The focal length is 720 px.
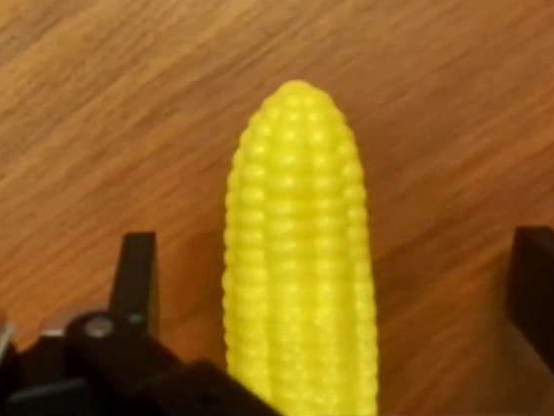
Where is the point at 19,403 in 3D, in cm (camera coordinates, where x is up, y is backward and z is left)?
(-2.9, -10.5, 3.8)

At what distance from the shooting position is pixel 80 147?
179 mm

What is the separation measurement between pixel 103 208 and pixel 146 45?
0.04 metres

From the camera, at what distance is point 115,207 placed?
0.18 metres

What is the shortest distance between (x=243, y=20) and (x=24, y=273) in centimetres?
8.5

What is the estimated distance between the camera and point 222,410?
0.297 ft

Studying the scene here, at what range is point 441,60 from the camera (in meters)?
0.18

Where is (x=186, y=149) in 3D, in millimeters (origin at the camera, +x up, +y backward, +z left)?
(15, -179, 23)

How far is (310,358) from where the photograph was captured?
0.509 ft

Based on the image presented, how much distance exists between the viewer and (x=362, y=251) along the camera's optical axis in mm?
161

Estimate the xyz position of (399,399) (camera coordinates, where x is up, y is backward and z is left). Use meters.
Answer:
(-0.047, -0.182, -0.030)

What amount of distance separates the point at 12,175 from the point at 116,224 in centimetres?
3.0

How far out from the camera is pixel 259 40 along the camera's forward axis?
177 millimetres

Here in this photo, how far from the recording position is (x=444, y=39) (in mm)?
177

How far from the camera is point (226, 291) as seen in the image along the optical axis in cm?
16.6

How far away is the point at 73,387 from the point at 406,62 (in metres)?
0.11

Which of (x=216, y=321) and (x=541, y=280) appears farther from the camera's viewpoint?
(x=216, y=321)

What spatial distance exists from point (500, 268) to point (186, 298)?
0.08 metres

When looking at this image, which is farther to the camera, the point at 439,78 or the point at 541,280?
the point at 439,78

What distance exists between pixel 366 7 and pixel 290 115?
4.0 centimetres

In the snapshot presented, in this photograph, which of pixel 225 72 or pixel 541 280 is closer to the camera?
pixel 541 280
